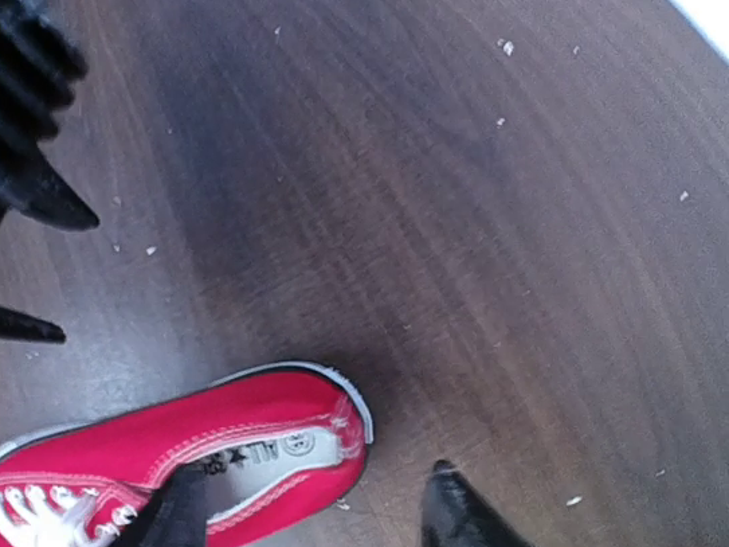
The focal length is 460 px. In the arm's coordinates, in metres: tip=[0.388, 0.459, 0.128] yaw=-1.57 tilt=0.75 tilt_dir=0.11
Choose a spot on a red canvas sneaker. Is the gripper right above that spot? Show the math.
Red canvas sneaker: at (279, 436)
Where the gripper would land: (329, 454)
Error right in the picture: about -0.017 m
Error up in the picture: about 0.007 m
Picture right, in the arm's axes = (cos(yaw), sin(yaw)) = (cos(-1.57), sin(-1.57)) = (0.001, -1.000)
Picture up, in the arm's axes = (-sin(yaw), cos(yaw)) = (1.000, 0.001)
Move = error right * picture right + error up * picture up = -0.017 * (0.001, -1.000) + 0.007 * (1.000, 0.001) = (0.007, 0.017) m
New position = tip + move = (0.388, 0.459) + (0.007, 0.017) = (0.395, 0.476) m
Distance to move = sqrt(0.007^2 + 0.017^2) = 0.018 m
Lined up (within 0.02 m)? 0.018 < 0.02, so yes
